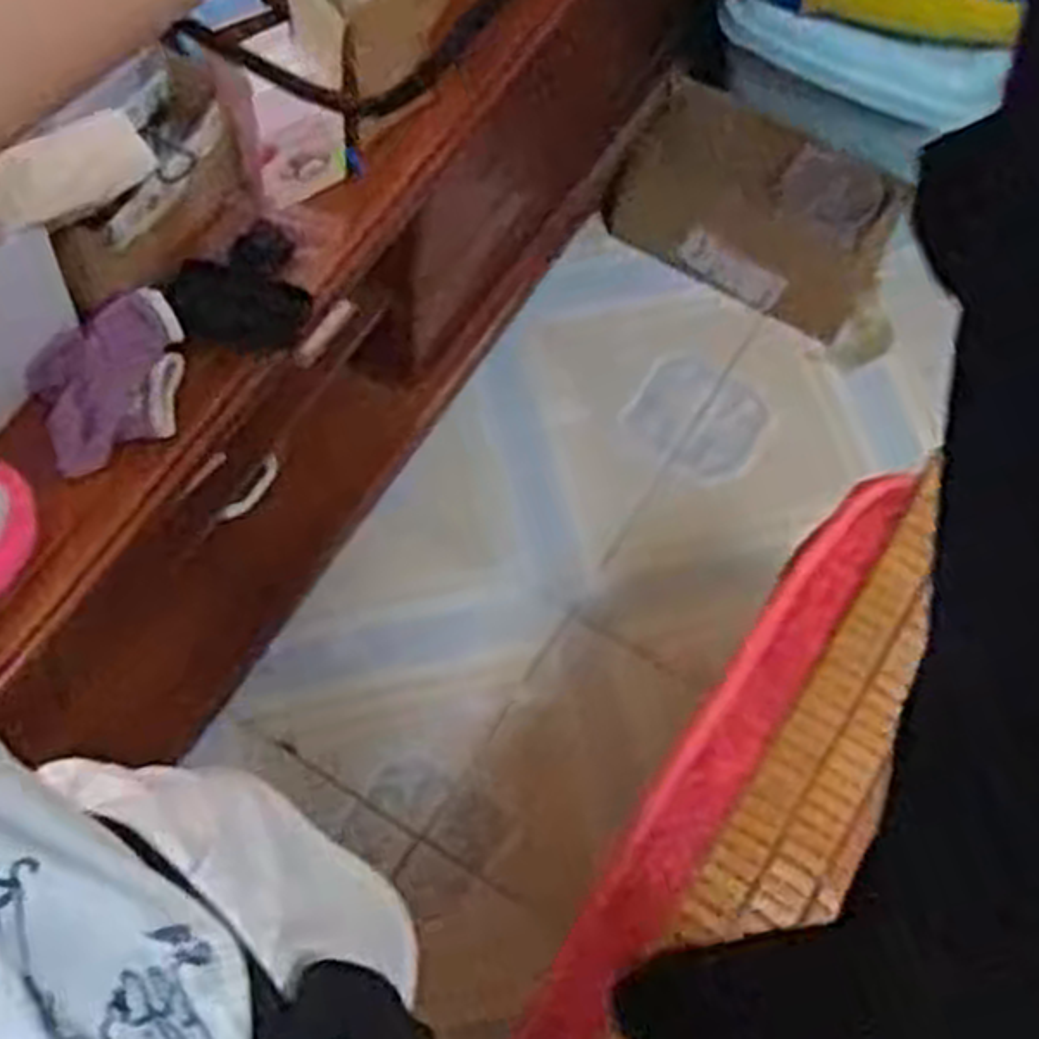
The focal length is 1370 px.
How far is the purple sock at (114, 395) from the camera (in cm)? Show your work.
Endpoints: (30, 391), (179, 322)
Real span ≈ 11.5 cm
Span in the image = √((179 - 30)² + (391 - 322)²) = 164 px
Depth = focal length × real span / span in the image = 1370 × 11.5 / 164 = 96.1 cm
